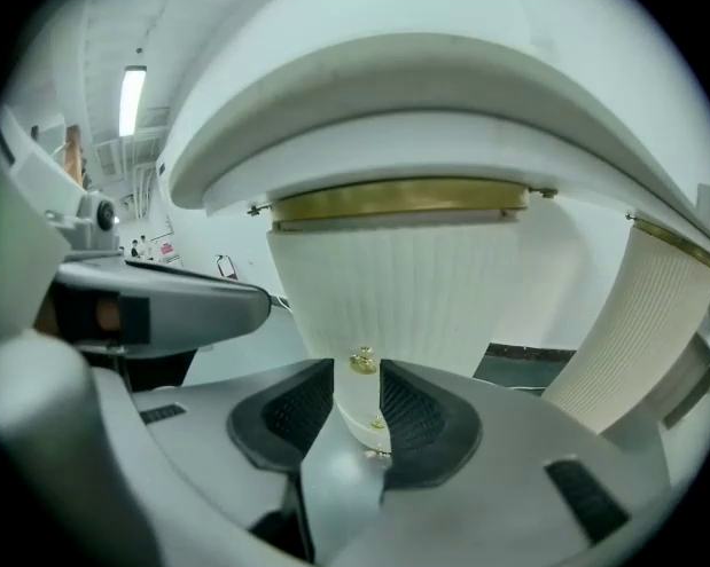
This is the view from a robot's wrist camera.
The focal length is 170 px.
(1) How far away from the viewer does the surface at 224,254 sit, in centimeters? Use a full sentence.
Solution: The camera is separated from the surface at 224,254 by 149 centimetres.
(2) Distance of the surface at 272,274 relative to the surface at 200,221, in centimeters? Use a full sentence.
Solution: The straight-line distance between the surface at 200,221 and the surface at 272,274 is 134 centimetres.
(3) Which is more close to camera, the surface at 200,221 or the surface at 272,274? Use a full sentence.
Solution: Out of the surface at 200,221 and the surface at 272,274, closest to the camera is the surface at 272,274.
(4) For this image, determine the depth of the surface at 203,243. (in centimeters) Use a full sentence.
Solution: From where the picture was taken, the surface at 203,243 is about 169 centimetres away.
